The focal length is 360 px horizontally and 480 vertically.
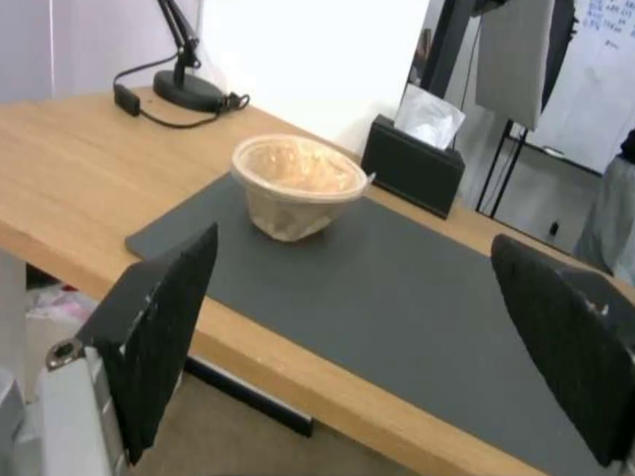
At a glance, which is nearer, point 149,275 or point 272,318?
point 149,275

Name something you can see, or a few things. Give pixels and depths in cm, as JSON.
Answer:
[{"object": "white wall", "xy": [318, 47], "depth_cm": 85.9}]

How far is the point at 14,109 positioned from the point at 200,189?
0.874 ft

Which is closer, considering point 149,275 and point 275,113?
point 149,275

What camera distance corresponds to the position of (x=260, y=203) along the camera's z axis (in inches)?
16.37

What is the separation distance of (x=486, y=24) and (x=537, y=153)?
112.6 cm

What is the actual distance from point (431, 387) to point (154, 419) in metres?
0.300

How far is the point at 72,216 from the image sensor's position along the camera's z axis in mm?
365

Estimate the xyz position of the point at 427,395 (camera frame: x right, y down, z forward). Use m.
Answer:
(0.103, 0.111, 0.326)

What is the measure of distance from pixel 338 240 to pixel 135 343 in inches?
16.94

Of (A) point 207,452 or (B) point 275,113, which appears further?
(A) point 207,452

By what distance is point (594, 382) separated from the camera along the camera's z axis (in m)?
0.080

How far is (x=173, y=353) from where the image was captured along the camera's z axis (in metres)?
0.100

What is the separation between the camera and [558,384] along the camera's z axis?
0.092 metres

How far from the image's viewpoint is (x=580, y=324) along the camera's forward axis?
0.084 meters

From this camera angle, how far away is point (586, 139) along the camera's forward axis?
2417 millimetres

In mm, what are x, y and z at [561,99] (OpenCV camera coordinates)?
(1693, -723, 2410)

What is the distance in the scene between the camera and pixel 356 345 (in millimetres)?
351
